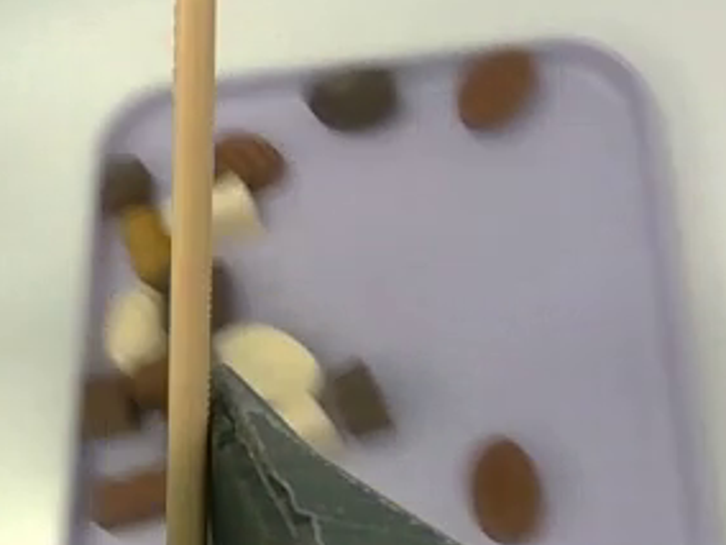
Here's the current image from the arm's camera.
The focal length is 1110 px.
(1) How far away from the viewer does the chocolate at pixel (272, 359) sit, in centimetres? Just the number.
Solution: 41.8
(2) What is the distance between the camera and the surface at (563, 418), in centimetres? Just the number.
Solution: 41.4
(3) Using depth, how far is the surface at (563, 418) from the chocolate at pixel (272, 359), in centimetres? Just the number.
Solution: 10.3
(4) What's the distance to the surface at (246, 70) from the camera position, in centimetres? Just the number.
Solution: 48.9
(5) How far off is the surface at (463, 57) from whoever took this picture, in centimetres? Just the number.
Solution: 47.4
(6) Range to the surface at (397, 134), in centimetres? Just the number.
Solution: 46.4
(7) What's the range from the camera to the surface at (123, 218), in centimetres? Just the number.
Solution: 45.9
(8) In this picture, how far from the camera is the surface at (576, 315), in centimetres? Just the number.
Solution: 42.8
